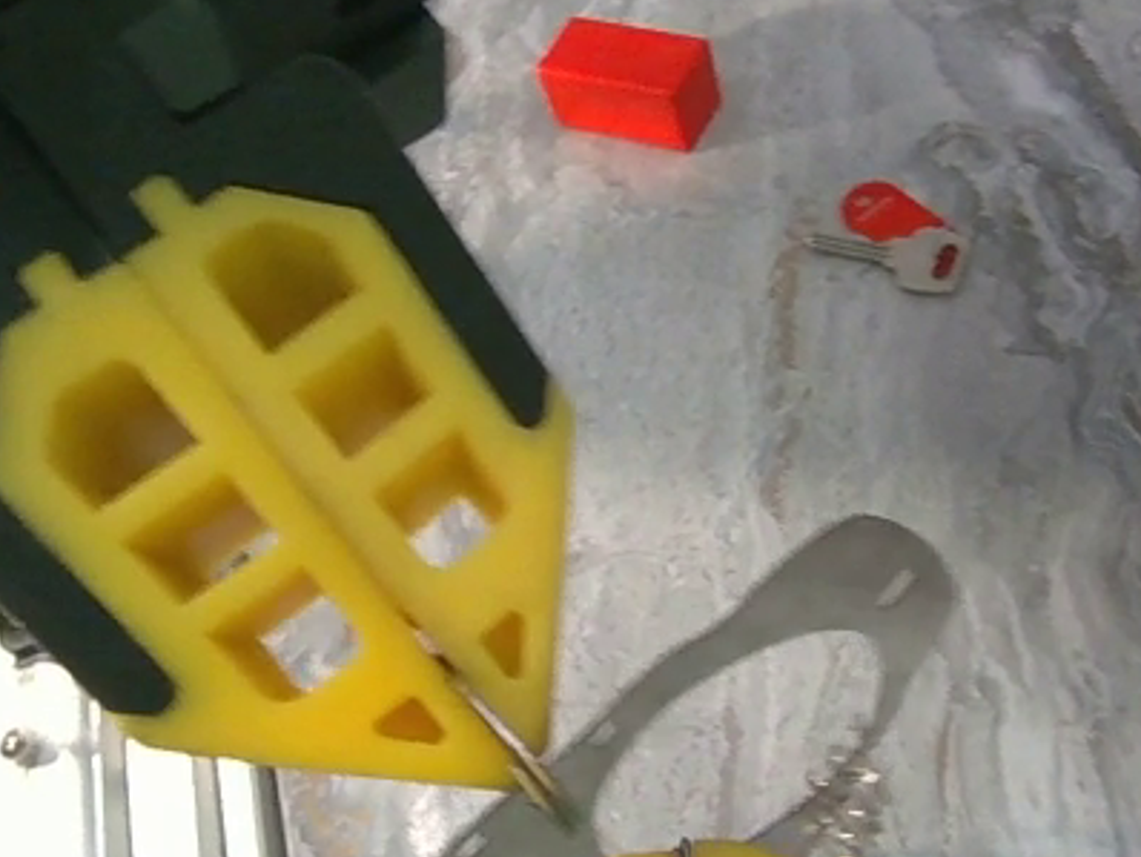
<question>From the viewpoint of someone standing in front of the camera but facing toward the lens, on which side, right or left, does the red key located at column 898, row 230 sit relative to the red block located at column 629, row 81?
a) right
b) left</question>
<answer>b</answer>
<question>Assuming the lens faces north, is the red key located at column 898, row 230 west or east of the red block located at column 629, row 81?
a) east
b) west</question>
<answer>a</answer>
